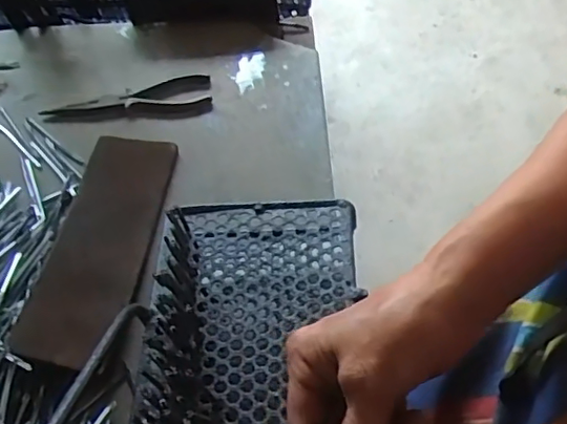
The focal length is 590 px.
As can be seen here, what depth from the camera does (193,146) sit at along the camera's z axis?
620 millimetres

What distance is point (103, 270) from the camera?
517 mm

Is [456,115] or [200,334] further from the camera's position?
[456,115]

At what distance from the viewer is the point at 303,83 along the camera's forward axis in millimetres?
655

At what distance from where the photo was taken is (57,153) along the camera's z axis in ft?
2.076

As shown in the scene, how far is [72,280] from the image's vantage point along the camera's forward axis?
507mm

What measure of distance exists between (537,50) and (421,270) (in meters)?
1.291

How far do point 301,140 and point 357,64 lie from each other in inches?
35.36

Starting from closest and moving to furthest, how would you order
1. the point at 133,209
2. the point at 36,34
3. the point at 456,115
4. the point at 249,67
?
1. the point at 133,209
2. the point at 249,67
3. the point at 36,34
4. the point at 456,115

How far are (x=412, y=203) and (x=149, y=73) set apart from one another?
0.680m

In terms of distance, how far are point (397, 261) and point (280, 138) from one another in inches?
21.98

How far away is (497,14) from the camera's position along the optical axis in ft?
4.902

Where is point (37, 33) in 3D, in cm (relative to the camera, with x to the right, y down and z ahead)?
(-31.4, -22.9, 75.3)

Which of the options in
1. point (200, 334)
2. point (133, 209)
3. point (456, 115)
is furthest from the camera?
point (456, 115)

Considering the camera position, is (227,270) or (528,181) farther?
(227,270)

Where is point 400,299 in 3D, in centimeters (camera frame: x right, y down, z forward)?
(5.8, 4.4, 29.4)

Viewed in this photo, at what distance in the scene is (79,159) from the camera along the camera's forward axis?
0.630m

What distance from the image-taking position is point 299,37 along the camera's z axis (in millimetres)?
716

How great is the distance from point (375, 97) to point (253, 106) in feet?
2.569

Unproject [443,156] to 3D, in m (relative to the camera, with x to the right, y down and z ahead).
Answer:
(0.339, -0.117, 1.247)

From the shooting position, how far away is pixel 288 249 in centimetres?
44.0

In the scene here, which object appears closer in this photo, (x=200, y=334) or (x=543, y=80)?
(x=200, y=334)

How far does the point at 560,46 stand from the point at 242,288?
1.285 metres
